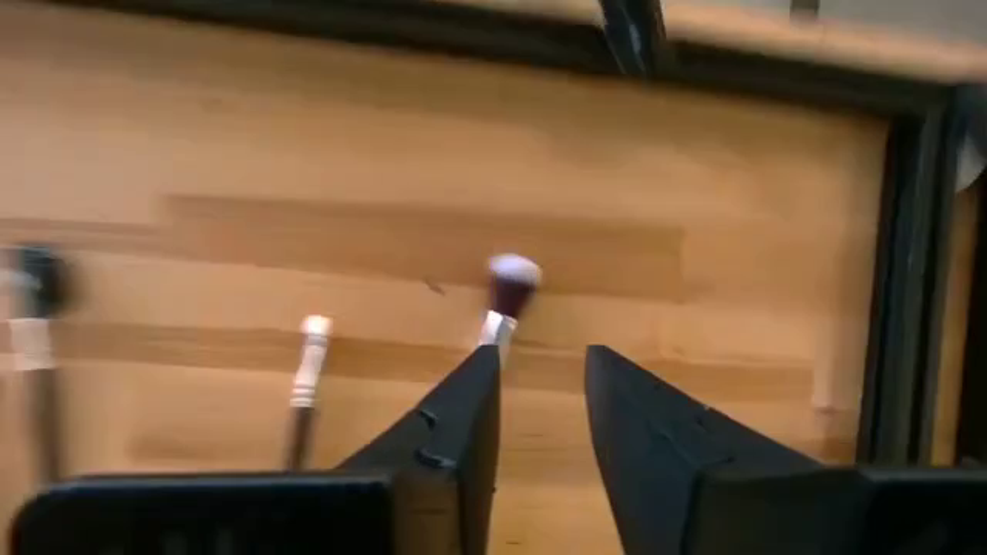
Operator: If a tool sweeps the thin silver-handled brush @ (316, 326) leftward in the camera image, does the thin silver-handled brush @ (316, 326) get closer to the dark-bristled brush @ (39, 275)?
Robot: Yes
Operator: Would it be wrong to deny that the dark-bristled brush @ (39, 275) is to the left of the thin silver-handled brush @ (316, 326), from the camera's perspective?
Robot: Yes
